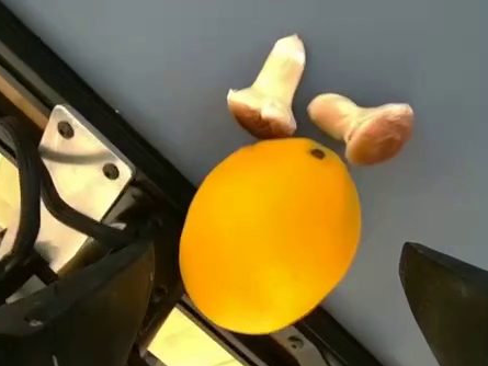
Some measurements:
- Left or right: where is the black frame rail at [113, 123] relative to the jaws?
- Left.
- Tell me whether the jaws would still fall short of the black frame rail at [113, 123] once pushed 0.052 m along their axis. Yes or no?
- Yes.
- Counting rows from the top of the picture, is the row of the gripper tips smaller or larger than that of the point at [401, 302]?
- Smaller.
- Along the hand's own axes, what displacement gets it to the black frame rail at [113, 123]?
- Left by 7.8 cm, then up by 2.9 cm, then forward by 10.0 cm.
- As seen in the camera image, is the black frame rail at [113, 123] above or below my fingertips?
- Above.
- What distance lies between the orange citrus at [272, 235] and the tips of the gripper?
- About 1.1 cm.
